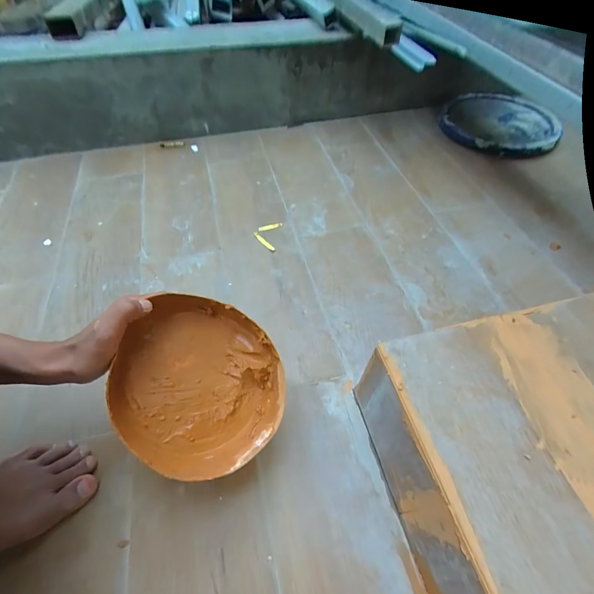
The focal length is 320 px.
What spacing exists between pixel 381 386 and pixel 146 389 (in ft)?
0.84

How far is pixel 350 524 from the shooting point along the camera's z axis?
0.36 m

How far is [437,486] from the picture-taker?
10.57 inches

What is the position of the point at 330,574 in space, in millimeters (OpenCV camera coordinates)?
(35, 292, 338)

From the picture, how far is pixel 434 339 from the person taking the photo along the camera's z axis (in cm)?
34.2

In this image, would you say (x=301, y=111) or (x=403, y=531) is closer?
(x=403, y=531)

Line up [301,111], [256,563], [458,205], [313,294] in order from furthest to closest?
[301,111] → [458,205] → [313,294] → [256,563]

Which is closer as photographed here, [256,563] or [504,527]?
[504,527]

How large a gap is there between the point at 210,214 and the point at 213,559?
0.56m

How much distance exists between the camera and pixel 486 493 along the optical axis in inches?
10.25

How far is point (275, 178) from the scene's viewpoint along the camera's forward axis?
727 millimetres

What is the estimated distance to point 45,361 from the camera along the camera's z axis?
295 millimetres

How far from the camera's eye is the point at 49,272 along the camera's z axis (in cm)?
58.3

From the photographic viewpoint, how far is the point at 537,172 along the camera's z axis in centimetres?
76.9

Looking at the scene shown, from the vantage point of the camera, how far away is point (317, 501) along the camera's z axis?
37.4 centimetres

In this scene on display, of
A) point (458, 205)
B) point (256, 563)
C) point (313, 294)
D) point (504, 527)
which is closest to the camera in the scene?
point (504, 527)

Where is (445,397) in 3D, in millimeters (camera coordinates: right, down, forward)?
(142, 97, 309)

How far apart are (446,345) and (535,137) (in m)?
0.83

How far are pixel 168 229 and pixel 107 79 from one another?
14.50 inches

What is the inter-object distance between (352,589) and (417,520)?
99 mm

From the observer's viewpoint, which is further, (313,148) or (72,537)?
(313,148)

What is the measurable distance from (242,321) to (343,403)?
0.20 m

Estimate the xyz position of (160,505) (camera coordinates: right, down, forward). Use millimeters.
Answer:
(-158, 240, 370)
